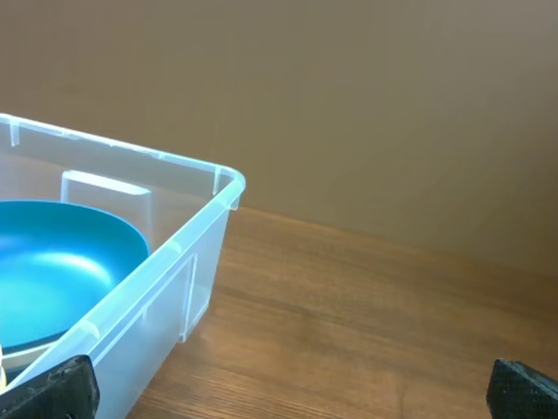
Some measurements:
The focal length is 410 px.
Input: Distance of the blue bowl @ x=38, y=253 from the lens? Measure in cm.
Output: 37.2 centimeters
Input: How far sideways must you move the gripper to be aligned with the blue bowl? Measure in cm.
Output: 24.4 centimeters left
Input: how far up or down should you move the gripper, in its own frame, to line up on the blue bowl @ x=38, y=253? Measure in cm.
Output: 10.6 centimeters down
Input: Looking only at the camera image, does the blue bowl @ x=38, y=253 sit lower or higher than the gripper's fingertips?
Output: higher
